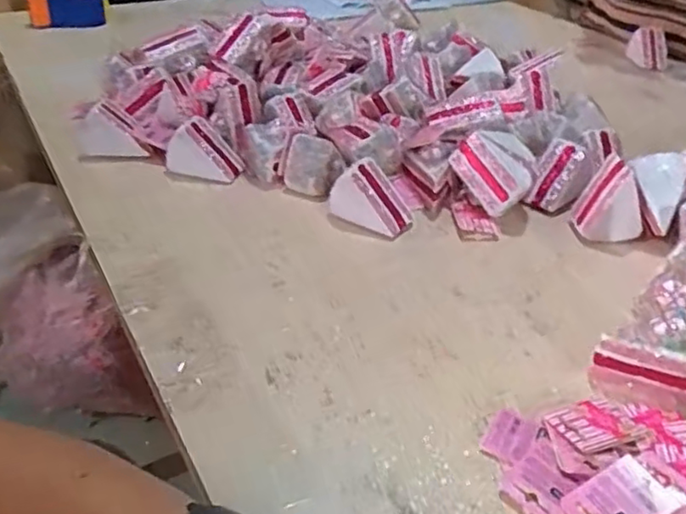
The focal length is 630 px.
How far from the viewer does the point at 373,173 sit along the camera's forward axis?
2.358 ft

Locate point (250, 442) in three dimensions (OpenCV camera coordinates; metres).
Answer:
(-0.070, 0.141, 0.477)

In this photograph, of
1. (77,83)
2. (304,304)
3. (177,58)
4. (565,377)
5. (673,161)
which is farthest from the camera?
(77,83)

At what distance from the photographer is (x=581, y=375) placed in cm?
53.7

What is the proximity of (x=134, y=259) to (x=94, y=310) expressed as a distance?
2.348 ft

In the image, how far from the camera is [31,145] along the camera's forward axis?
5.453 feet

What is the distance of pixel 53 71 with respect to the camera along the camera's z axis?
140.1 cm

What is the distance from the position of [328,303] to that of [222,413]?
0.523 ft

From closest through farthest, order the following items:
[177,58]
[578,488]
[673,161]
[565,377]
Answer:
[578,488] < [565,377] < [673,161] < [177,58]

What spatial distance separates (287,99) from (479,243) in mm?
369

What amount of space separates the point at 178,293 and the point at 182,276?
0.093 ft

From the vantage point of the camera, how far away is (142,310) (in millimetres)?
593

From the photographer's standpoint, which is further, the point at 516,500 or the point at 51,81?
the point at 51,81

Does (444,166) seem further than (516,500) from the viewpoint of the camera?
Yes

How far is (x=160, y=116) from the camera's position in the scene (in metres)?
0.871

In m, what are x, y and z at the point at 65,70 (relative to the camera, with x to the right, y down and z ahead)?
(-0.610, -0.410, 1.382)

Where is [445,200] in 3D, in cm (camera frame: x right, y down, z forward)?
(12.4, -6.8, 76.2)

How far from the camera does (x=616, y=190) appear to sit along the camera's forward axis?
69.0 centimetres

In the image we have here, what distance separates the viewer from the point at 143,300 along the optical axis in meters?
0.607

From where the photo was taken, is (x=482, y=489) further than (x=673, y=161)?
No

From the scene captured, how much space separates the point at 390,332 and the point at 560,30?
1178 mm

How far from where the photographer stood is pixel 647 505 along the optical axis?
1.346 feet

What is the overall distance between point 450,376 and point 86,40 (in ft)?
3.931
